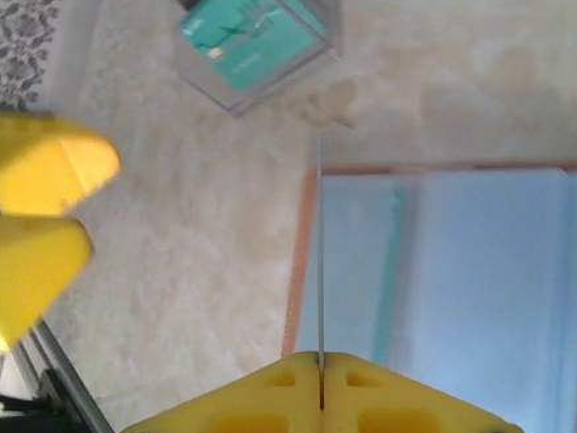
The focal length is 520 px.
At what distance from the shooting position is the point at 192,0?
32.6 cm

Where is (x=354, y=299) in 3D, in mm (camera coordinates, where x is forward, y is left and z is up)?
(235, -30, -37)

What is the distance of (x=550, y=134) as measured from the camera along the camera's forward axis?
0.597 ft

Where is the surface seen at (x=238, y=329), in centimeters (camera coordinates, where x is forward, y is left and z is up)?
(31.8, 3.0, -6.8)

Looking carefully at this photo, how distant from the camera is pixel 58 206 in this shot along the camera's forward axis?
0.229 meters

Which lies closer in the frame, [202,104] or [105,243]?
[202,104]

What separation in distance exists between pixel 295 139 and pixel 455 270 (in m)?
0.138

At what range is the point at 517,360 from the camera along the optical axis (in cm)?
17.3

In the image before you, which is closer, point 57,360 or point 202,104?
point 202,104

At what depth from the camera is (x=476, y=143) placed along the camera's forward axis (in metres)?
0.206

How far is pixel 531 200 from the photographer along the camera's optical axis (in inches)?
6.89

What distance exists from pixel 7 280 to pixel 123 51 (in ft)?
1.575

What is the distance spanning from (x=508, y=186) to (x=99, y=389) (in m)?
0.410

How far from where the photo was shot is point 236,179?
346 millimetres

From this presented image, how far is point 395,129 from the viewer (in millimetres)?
241

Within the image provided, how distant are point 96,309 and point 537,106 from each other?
439mm

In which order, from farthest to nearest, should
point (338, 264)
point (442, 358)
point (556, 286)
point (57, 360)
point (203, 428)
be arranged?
1. point (57, 360)
2. point (338, 264)
3. point (442, 358)
4. point (556, 286)
5. point (203, 428)

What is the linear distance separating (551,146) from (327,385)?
146 millimetres

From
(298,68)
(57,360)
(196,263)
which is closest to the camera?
(298,68)

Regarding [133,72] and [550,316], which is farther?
[133,72]

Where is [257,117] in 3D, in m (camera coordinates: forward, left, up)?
(0.336, 0.020, 0.065)

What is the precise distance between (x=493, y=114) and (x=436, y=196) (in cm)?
4.0

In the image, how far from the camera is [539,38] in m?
0.189
